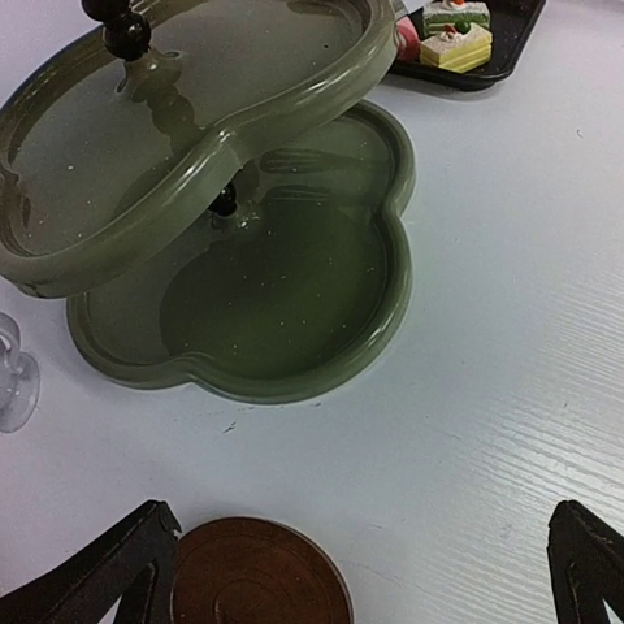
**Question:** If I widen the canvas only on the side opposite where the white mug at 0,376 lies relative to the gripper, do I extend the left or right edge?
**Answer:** right

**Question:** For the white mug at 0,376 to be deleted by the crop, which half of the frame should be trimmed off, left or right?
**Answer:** left

